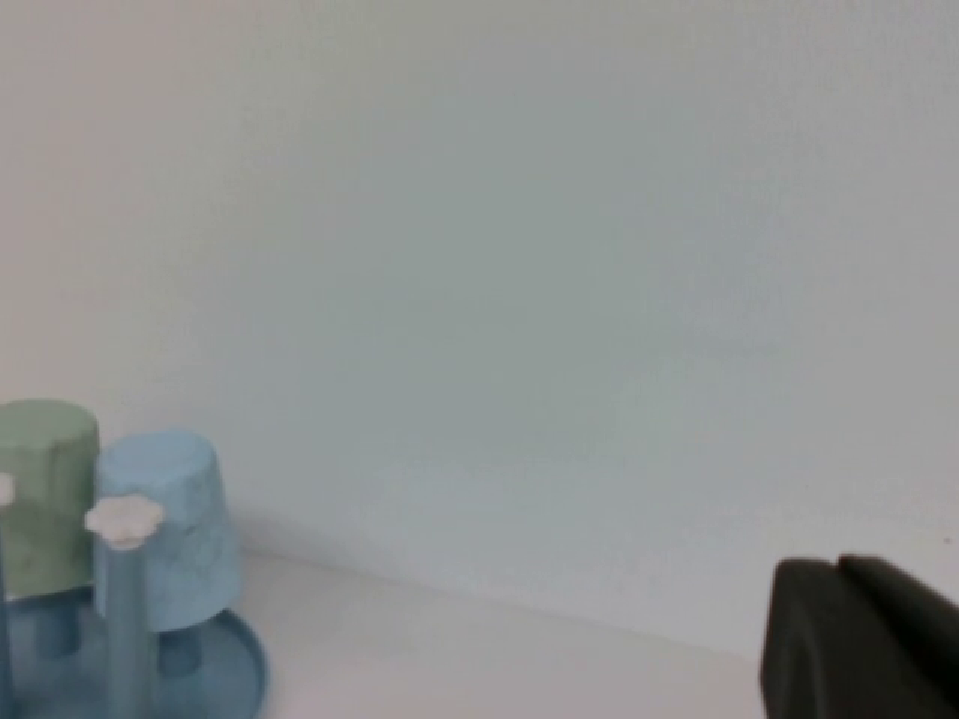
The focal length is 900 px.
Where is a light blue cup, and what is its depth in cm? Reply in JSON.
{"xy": [195, 577], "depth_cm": 42.8}
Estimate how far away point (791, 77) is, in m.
0.418
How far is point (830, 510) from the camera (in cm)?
50.3
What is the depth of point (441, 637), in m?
0.556
